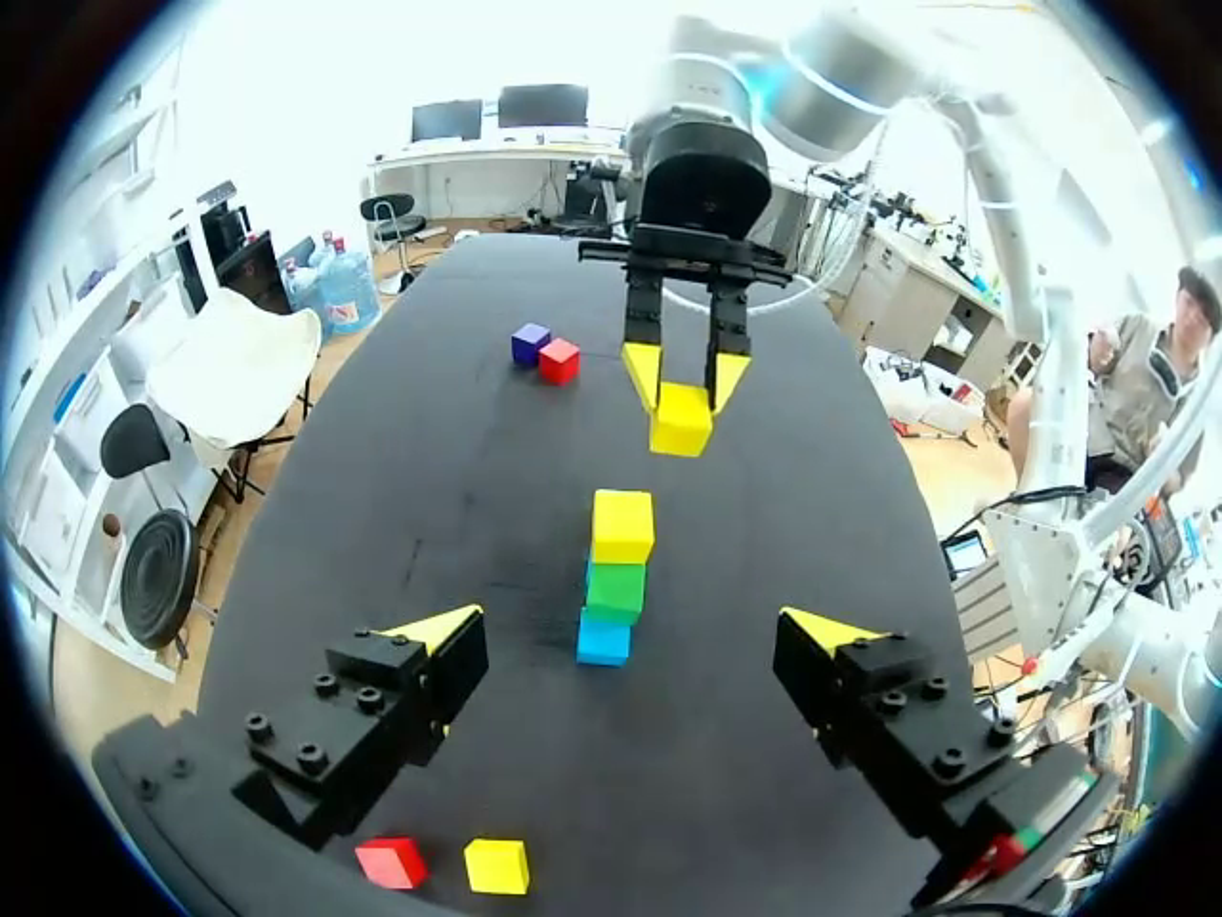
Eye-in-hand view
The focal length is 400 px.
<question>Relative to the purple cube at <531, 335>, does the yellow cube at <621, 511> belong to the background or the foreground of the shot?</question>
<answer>the foreground</answer>
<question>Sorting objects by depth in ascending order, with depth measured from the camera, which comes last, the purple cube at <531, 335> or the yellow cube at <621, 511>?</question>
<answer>the purple cube</answer>
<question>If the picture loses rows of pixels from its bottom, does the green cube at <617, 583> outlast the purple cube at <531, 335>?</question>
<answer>no</answer>
